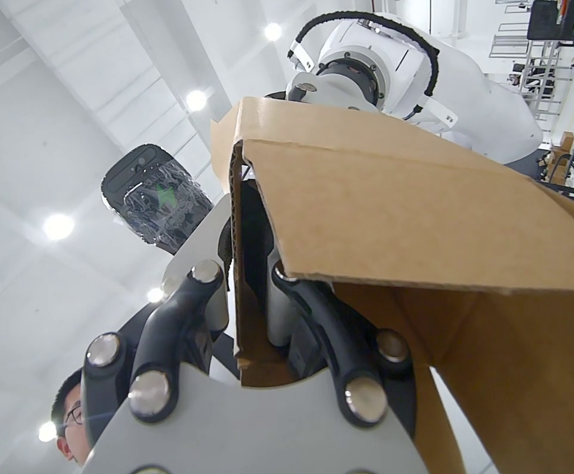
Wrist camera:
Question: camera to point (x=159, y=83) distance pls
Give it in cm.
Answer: About 351.6 centimetres.

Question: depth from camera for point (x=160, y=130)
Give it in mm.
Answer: About 3719 millimetres.

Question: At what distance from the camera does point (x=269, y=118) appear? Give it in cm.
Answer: About 11.7 centimetres.

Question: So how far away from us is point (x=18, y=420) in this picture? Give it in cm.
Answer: About 389.9 centimetres.

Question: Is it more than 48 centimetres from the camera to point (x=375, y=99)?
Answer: No.

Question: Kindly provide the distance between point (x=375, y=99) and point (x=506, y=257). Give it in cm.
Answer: About 20.6 centimetres.

